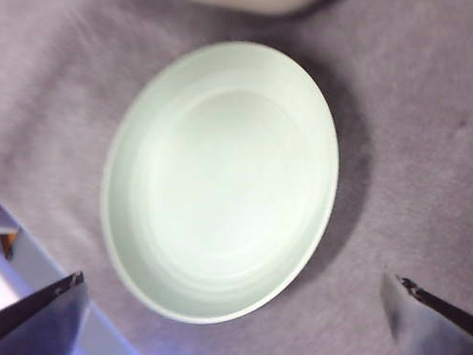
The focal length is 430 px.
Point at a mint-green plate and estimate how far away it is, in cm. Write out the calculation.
Location: (221, 174)
Endpoints: (183, 320), (256, 44)
Apparent size = sqrt((256 - 183)^2 + (320 - 44)^2) = 285 px
True size ≈ 19.7 cm
Distance from the camera = focal length * true size / apparent size = 430 * 19.7 / 285 = 29.7 cm
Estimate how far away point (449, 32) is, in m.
0.256
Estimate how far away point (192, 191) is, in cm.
33.4
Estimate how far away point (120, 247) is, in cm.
34.2
